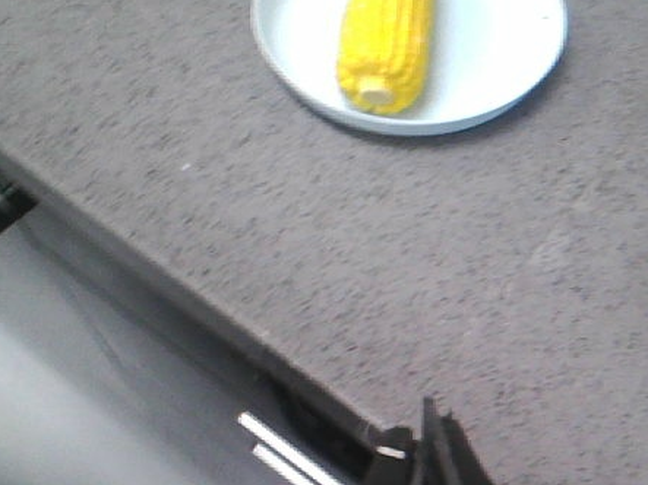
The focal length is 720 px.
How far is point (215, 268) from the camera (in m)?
0.349
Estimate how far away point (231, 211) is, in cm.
36.7
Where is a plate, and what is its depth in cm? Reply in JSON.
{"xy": [499, 18], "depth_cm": 45.1}
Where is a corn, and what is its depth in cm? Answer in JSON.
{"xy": [389, 10], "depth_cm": 38.1}
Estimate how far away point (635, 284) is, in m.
0.360
